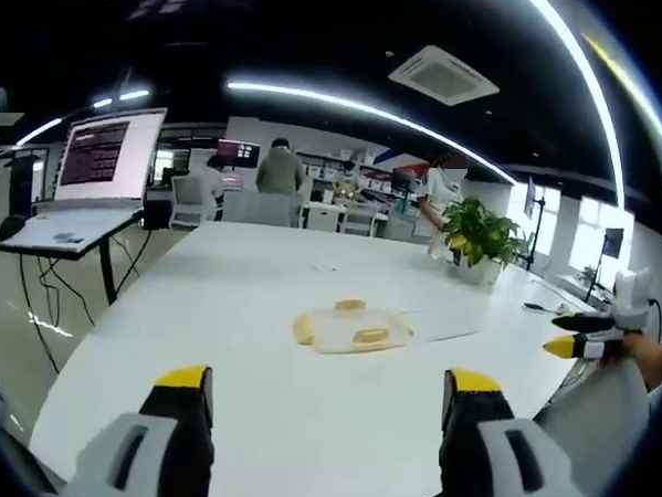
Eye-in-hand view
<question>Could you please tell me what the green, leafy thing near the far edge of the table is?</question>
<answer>A potted plant</answer>
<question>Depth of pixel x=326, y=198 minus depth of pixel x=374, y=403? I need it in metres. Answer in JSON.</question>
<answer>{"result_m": 5.17}</answer>
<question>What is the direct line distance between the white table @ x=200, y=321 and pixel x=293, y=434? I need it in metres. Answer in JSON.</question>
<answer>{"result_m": 0.24}</answer>
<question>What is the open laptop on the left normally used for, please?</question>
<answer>Computer work</answer>
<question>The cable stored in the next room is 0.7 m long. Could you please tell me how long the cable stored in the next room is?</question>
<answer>The cable stored in the next room is 0.7 m long.</answer>
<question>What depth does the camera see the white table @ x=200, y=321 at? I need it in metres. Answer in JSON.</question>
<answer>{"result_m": 0.32}</answer>
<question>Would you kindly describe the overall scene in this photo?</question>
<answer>The photo shows a bright office-like room with a dark ceiling, long strip lights and several people in the background. A large white surface fills the foreground, with a clear and yellowish item near its middle. Black and yellow gripper tips reach in from the bottom edge.</answer>
